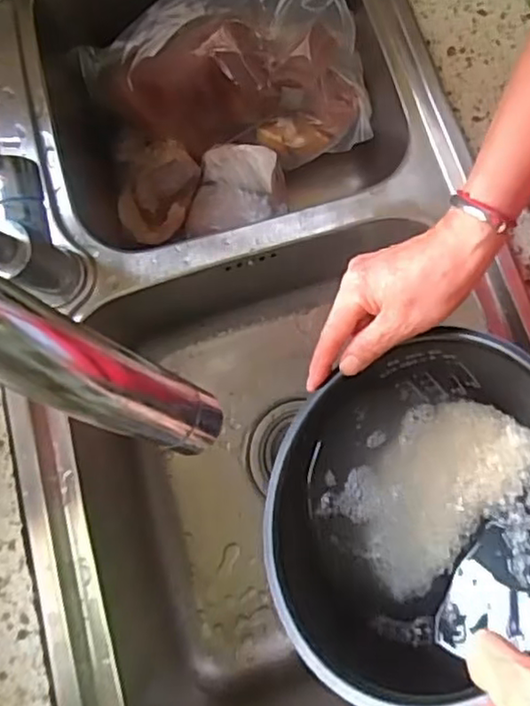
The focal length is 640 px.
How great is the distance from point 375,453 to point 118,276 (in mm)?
236

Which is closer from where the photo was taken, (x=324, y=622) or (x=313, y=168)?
(x=324, y=622)

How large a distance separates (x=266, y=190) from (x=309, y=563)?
34.7 cm

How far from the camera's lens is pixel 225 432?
28.12 inches

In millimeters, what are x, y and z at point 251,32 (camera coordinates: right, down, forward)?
(-15, -318, 583)

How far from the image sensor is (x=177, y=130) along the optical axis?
0.65 meters

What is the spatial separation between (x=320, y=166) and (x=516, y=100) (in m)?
0.38

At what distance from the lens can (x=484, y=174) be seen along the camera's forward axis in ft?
1.21

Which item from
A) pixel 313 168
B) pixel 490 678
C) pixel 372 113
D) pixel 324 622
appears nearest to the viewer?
pixel 490 678

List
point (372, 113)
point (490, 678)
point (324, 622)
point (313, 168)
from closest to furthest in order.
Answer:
point (490, 678)
point (324, 622)
point (372, 113)
point (313, 168)

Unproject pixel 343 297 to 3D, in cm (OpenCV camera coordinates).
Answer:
(5.2, -4.0, 42.6)

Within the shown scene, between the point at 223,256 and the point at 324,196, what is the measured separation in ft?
0.88

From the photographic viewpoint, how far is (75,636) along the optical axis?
0.50 meters

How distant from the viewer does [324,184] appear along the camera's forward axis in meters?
0.73

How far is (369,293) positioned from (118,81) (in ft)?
1.29

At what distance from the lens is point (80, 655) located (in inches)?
19.82

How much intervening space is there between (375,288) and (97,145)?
1.381 ft

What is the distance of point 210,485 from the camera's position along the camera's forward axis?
70.1 cm

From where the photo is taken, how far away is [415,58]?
1.697 feet

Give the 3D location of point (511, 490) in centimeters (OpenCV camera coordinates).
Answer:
(17.0, 8.7, 46.8)

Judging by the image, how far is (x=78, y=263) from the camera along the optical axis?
512mm

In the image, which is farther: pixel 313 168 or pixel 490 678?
pixel 313 168
